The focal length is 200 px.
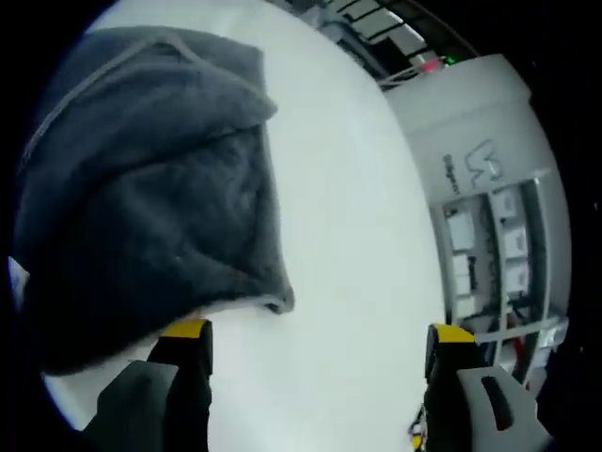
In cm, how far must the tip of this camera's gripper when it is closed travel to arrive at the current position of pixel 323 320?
7.6

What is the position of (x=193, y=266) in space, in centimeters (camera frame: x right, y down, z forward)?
(-7.6, 2.0, 11.1)

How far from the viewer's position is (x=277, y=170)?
0.631 ft

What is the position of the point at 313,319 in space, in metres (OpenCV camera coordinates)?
(0.002, 0.084, 0.187)

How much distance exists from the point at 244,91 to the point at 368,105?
50.2 centimetres

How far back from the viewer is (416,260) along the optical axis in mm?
459

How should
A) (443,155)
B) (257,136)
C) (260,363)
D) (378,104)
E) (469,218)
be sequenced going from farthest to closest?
(443,155) → (469,218) → (378,104) → (257,136) → (260,363)

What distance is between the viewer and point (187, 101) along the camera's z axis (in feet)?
0.350

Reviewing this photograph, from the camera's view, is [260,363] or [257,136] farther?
[257,136]

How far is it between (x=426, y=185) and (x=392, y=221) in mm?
2180

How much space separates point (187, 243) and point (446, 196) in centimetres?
252.8

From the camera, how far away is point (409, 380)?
34.1 centimetres

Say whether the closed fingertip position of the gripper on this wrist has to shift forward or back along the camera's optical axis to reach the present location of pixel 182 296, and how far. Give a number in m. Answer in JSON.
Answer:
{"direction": "back", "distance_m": 0.027}

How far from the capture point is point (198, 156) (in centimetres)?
12.5

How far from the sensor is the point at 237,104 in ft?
0.462

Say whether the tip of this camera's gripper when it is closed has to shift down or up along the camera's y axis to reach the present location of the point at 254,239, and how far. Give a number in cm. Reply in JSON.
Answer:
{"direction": "up", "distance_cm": 5.2}

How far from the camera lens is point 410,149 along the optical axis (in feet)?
6.928

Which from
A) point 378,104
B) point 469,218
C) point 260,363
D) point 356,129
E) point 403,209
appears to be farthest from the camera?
point 469,218

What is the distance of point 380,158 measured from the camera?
0.426 metres

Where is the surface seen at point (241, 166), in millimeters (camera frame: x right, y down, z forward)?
(-59, -58, 153)

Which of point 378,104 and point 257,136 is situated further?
point 378,104

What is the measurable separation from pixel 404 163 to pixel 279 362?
690 mm

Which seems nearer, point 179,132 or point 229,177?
point 179,132

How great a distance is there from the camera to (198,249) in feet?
0.383

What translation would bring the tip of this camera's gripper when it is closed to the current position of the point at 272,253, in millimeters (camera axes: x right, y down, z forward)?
(-43, -40, 30)

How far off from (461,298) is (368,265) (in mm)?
2179

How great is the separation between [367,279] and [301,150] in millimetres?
194
